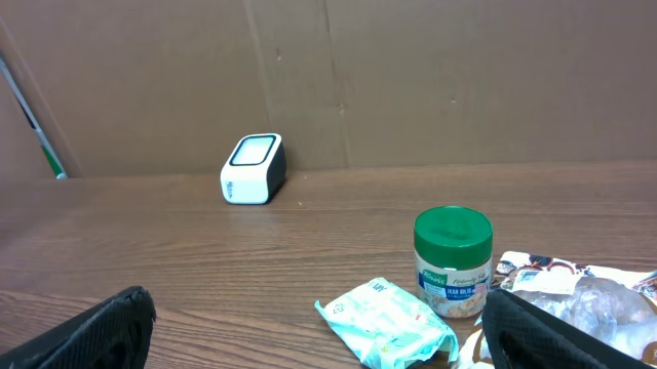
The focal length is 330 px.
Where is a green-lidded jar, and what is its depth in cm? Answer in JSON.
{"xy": [453, 227], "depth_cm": 29.0}
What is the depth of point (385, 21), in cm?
52.4
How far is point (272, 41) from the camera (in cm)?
58.8
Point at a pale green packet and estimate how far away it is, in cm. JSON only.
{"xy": [386, 324], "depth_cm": 27.9}
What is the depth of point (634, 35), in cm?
45.0
